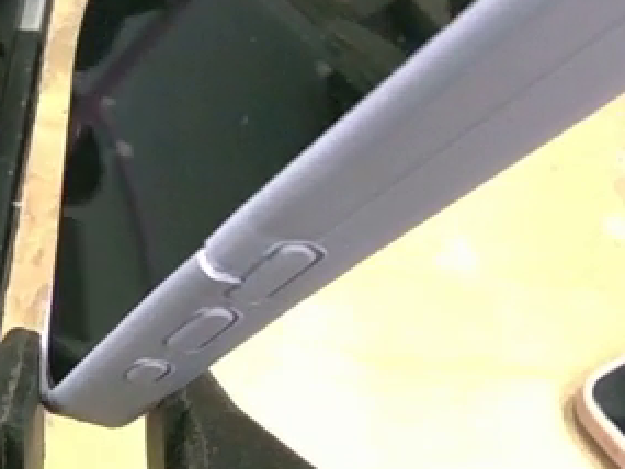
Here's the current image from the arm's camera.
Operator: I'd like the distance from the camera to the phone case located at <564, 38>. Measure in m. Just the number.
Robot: 0.059
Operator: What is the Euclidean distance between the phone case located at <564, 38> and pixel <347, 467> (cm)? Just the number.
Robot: 30.0
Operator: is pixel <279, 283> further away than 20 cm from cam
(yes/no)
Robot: No.
